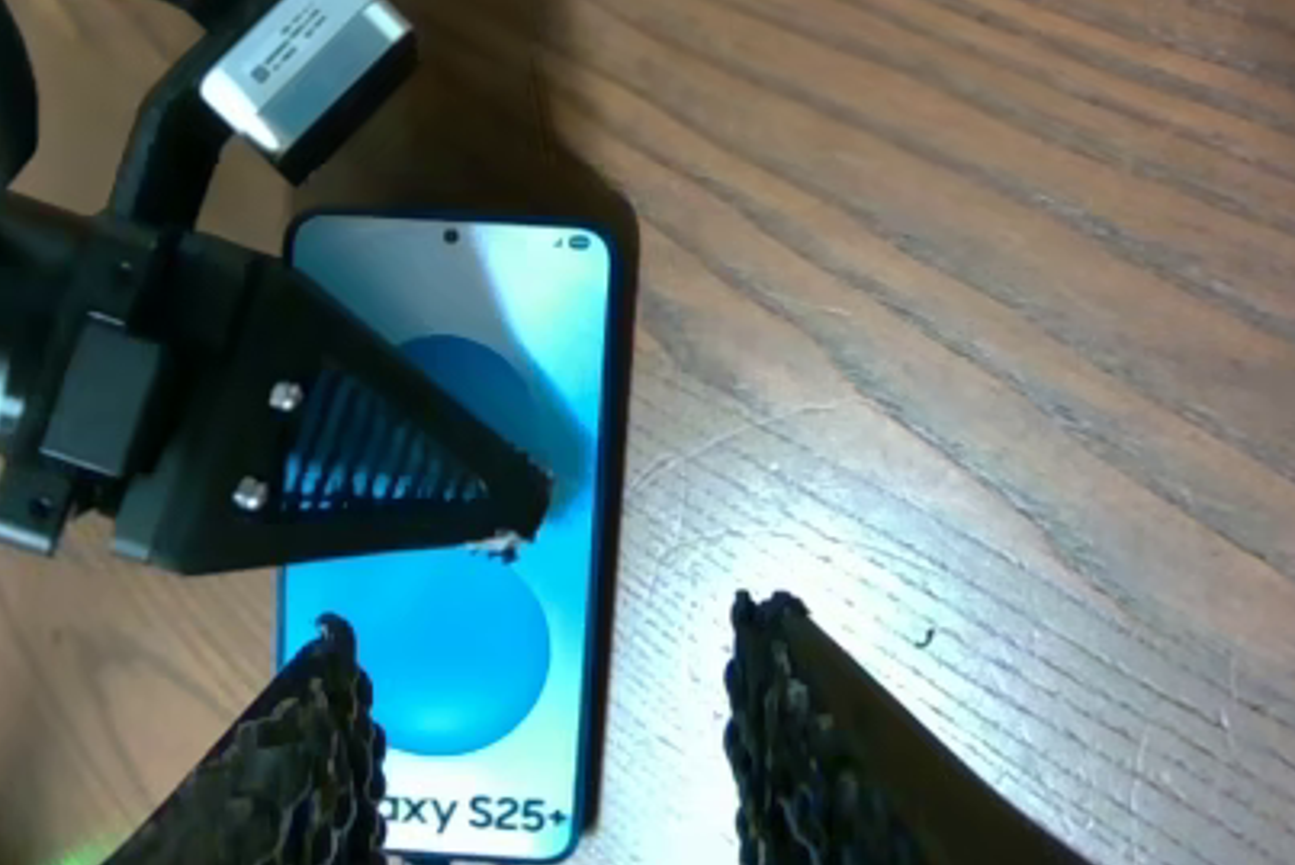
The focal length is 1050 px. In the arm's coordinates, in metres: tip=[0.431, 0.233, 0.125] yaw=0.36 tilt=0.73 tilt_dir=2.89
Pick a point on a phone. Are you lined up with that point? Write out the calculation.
Phone: pixel (480, 294)
Going straight down, the gripper lands at: (919, 491)
Gap right in the picture ≈ -0.094 m
Gap up in the picture ≈ 0.037 m
Picture right, in the arm's axes = (cos(yaw), sin(yaw)) = (cos(0.36), sin(0.36)) = (0.936, 0.352)
Picture up, in the arm's axes = (-sin(yaw), cos(yaw)) = (-0.352, 0.936)
Move = gap right × picture right + gap up × picture up = -0.094 × (0.936, 0.352) + 0.037 × (-0.352, 0.936) = (-0.101, 0.002) m
Goal = tip + move = (0.431, 0.233) + (-0.101, 0.002) = (0.330, 0.235) m
Length of the move = √((-0.101)² + 0.002²) = 0.101 m
Lined up (within 0.02 m)? 0.101 ≥ 0.02, so no
